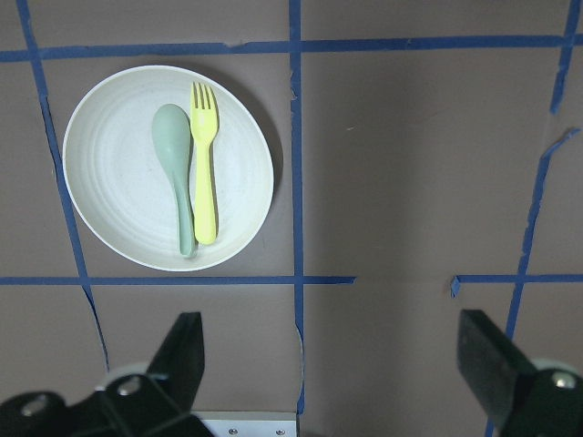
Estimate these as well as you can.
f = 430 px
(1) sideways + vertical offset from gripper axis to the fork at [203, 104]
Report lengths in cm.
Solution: To center the fork at [203, 104] on the tool axis, the gripper moves 10.4 centimeters to the left and 9.2 centimeters up.
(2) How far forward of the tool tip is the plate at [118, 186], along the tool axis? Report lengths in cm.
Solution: Around 26.9 centimeters to go.
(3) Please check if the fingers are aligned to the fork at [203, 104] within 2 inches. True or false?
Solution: false
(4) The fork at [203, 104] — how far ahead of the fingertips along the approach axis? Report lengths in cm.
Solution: About 25.0 centimeters, forward only.
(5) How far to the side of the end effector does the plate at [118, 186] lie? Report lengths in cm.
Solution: Around 19.7 centimeters to the left.
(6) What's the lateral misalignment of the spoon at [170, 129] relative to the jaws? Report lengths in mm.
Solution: 135 millimeters to the left to line up with the spoon at [170, 129].
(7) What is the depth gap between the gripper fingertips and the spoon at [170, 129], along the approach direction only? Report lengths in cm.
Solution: 25.1 centimeters more.
